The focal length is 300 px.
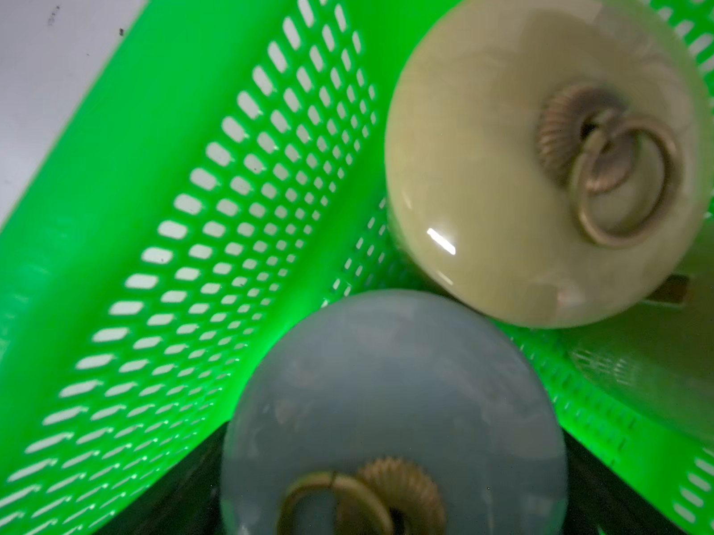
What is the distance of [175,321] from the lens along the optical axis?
0.105m

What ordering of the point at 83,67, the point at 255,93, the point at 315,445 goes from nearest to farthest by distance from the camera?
the point at 315,445
the point at 255,93
the point at 83,67

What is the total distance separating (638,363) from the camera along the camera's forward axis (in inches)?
3.71

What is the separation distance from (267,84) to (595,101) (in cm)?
8.1

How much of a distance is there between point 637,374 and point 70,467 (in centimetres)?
18.4

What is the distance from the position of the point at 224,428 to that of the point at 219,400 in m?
0.062

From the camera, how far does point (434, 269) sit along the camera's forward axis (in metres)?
0.067

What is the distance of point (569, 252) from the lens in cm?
5.7

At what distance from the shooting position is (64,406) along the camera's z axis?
0.086 meters

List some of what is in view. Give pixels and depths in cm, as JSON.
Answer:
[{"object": "tipped canister", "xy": [699, 351], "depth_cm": 7.3}]

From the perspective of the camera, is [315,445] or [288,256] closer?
[315,445]

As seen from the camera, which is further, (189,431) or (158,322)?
(189,431)

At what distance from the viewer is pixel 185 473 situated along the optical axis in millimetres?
77

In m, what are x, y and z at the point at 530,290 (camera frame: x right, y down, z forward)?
(0.037, 0.005, 0.061)

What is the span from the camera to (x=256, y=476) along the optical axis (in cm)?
6.4

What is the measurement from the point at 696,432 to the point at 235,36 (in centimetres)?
16.7

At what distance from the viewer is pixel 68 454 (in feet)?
0.314

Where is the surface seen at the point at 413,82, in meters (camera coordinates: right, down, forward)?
(0.013, -0.038, 0.065)
